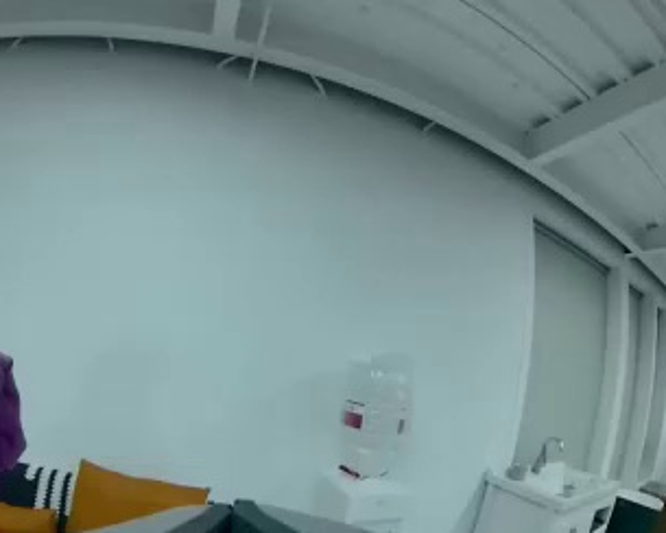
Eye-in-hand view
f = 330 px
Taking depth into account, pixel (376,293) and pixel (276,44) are one hundred thirty-six centimetres apart.
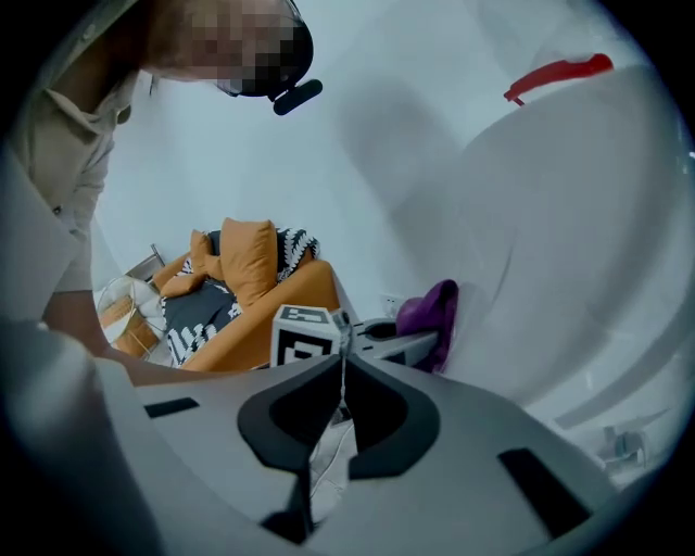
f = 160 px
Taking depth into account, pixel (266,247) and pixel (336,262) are twenty-two centimetres apart.
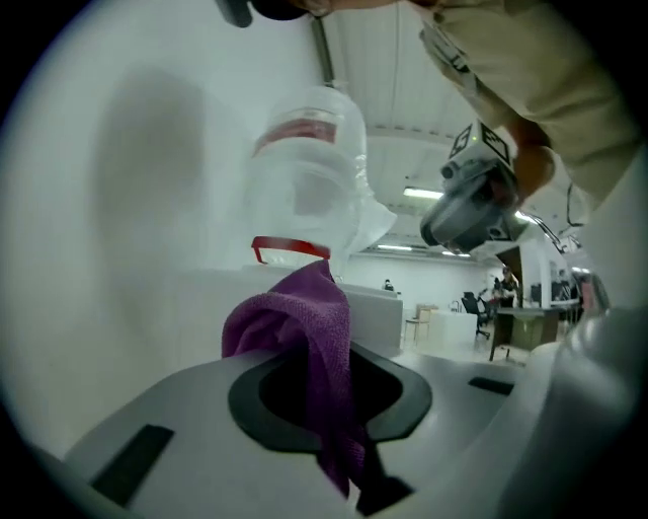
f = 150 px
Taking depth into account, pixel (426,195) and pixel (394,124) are one hundred thirty-six centimetres apart.
